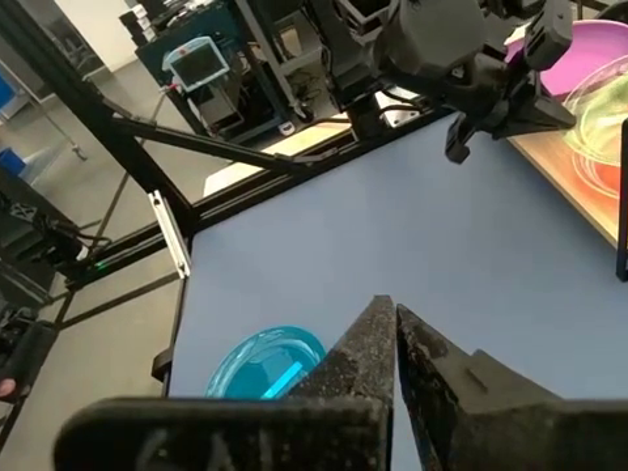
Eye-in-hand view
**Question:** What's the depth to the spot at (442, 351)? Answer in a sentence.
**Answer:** The spot at (442, 351) has a depth from the camera of 73 millimeters.

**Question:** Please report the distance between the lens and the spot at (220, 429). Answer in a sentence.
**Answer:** By my estimate, the spot at (220, 429) is 36 millimeters from the camera.

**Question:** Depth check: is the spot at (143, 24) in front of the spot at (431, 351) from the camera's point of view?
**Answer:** no

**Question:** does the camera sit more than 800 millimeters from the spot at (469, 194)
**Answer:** no

